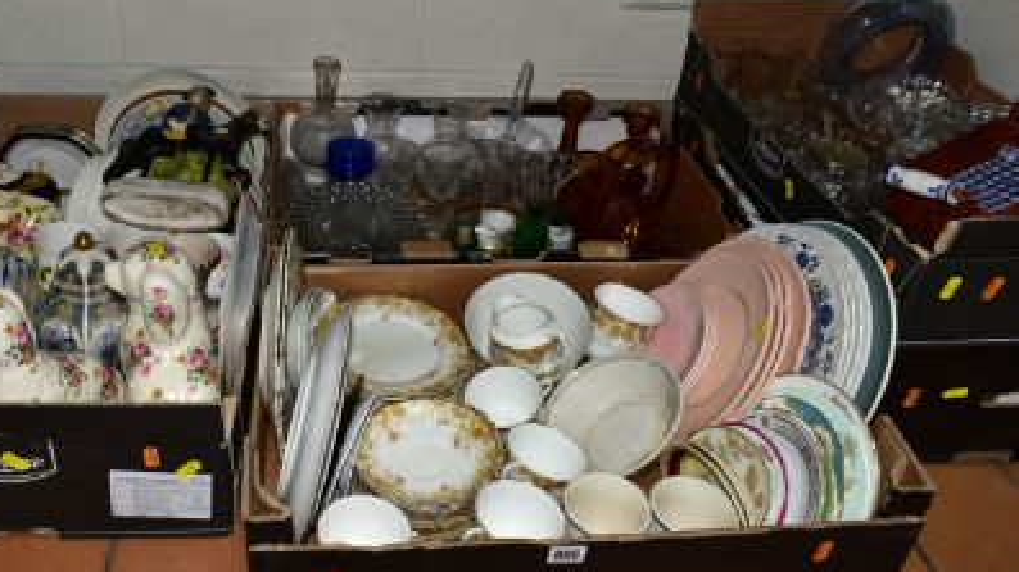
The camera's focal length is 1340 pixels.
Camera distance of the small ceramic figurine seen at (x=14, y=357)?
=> 1.17 metres
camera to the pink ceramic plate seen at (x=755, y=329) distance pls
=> 1.35 metres
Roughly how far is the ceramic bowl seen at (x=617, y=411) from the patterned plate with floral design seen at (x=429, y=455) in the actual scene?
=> 0.20 metres
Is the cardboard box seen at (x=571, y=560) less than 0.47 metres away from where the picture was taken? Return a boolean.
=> False
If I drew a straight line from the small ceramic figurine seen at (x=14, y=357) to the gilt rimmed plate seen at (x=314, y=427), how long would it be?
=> 0.27 metres
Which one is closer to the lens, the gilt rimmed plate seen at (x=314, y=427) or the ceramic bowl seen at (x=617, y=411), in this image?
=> The gilt rimmed plate
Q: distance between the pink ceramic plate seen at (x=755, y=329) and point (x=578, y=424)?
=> 0.20 metres
